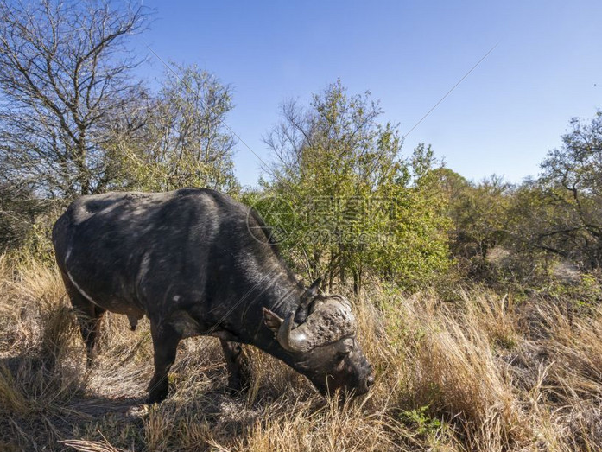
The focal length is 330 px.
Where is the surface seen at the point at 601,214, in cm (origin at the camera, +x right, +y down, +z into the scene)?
(731, -27, 759)

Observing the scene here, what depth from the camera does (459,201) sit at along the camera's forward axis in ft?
44.6

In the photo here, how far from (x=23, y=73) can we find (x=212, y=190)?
7.82m

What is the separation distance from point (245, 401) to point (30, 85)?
9487 millimetres

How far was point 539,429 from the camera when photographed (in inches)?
97.9

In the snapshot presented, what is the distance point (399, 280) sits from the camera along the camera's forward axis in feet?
20.0

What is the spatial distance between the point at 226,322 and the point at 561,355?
3.82 metres

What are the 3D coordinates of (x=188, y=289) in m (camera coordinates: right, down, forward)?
(-1.07, 0.61, 3.27)

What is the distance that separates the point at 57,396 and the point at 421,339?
3.83 m

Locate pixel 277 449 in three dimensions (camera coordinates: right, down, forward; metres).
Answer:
(-0.17, 1.67, 2.51)

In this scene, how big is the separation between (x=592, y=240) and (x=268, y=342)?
9249 mm

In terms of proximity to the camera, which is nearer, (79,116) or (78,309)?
(78,309)

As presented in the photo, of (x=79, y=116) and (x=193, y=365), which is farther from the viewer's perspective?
(x=79, y=116)

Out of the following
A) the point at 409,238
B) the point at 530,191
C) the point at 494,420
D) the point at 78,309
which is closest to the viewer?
the point at 494,420

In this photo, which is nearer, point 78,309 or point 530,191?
point 78,309

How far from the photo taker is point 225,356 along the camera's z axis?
3.83 m

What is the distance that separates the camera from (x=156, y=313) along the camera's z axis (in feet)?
11.0

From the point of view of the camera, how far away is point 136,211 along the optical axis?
4.05 metres

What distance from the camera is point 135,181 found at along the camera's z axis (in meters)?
8.58

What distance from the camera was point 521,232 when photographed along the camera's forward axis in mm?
9193

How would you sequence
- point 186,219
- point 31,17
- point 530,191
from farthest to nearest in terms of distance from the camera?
point 530,191
point 31,17
point 186,219

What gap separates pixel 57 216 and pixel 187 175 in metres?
3.91

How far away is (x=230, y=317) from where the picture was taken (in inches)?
130
